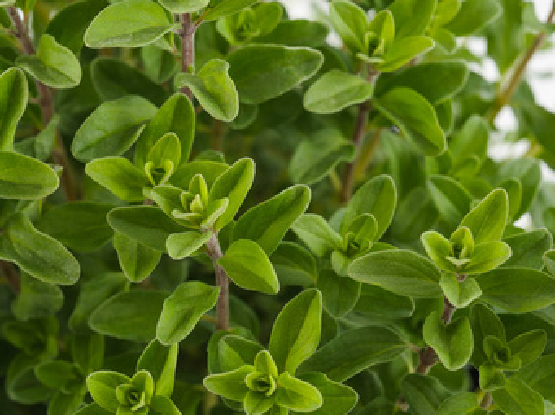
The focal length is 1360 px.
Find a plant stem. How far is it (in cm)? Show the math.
Location: (48, 109)
Opposite edges: (13, 7), (77, 199)
Size in the image = sqrt((77 - 13)^2 + (199 - 7)^2) = 202 px
Real size ≈ 4.2 cm
Distance = focal length * real size / size in the image = 1360 * 4.2 / 202 = 28.3 cm
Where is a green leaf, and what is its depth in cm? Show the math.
Location: (355, 352)
Opposite edges: (298, 371), (401, 337)
Size in the image = sqrt((401 - 298)^2 + (371 - 337)^2) = 108 px
Real size ≈ 2.1 cm
Distance = focal length * real size / size in the image = 1360 * 2.1 / 108 = 26.4 cm
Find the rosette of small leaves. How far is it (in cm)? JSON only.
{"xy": [270, 384], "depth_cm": 24.8}
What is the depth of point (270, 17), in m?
0.28
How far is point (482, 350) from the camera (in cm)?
25.4
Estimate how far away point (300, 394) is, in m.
0.24
